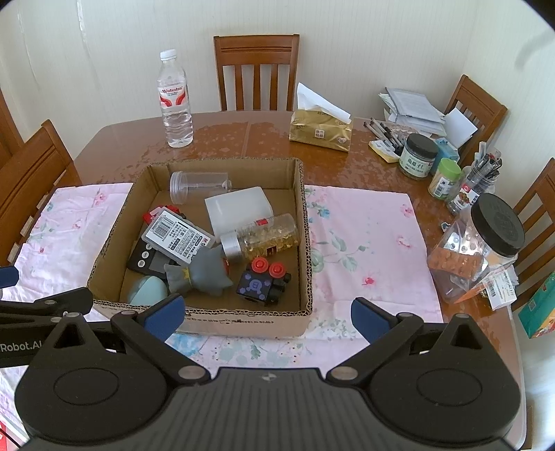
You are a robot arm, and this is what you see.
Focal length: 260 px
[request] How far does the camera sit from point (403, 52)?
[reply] 91.0 centimeters
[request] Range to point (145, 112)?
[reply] 122.8 centimeters
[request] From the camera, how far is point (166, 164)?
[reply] 38.2 centimeters
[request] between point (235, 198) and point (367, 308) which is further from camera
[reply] point (235, 198)
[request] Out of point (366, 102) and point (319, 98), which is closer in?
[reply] point (319, 98)
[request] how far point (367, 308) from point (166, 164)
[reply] 37.4 centimeters
